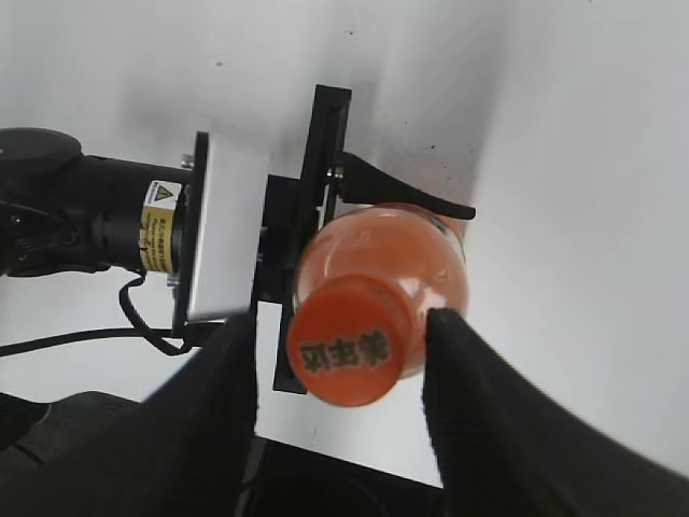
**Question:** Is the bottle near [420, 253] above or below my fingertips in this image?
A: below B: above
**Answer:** B

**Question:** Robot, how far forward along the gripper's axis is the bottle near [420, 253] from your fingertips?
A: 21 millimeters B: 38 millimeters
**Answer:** B

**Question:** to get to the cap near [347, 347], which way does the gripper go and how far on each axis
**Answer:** 1 millimeter to the right; 2 millimeters up; 2 millimeters back

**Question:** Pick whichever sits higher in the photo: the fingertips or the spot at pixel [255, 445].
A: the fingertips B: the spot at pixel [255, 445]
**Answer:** A

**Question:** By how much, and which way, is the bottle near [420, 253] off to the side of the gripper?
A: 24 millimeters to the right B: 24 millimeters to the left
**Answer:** A

